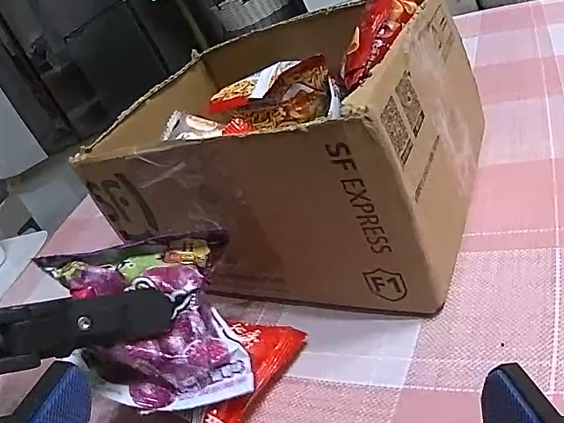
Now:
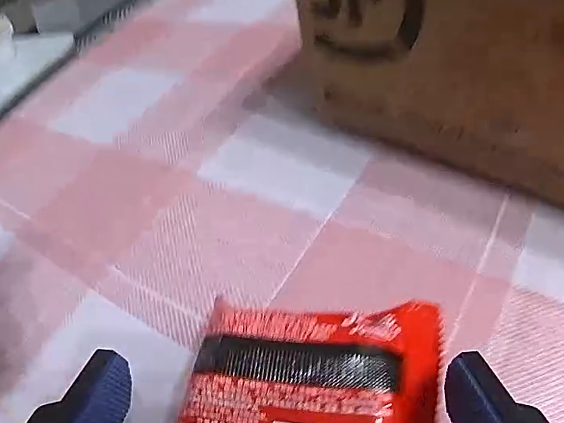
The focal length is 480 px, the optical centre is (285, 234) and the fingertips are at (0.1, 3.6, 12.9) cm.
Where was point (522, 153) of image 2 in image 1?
[246, 275]
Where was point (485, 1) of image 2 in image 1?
[165, 189]
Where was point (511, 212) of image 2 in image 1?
[267, 318]
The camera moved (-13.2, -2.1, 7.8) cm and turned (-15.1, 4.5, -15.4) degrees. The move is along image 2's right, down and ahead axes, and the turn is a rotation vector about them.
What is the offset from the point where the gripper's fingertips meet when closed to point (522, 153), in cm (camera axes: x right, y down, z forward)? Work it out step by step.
Same point in image 1: (246, 275)
Lens distortion: too large to triangulate
Estimated depth ~ 17.6 cm
Right of the camera ~ 9.6 cm
Down from the camera ~ -3.3 cm
Offset = (right, down, depth) - fingertips = (9.6, -3.3, 17.6) - (0.1, 3.6, 12.9) = (9.5, -6.9, 4.7) cm
Would the fingertips close on that exact spot? no
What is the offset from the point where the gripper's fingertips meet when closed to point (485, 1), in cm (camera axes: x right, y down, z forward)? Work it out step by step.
Same point in image 1: (165, 189)
Lens distortion: too large to triangulate
Estimated depth ~ 14.1 cm
Right of the camera ~ 6.9 cm
Down from the camera ~ -8.0 cm
Offset = (right, down, depth) - fingertips = (6.9, -8.0, 14.1) - (0.1, 3.6, 12.9) = (6.8, -11.6, 1.2) cm
Would the fingertips close on that exact spot? no
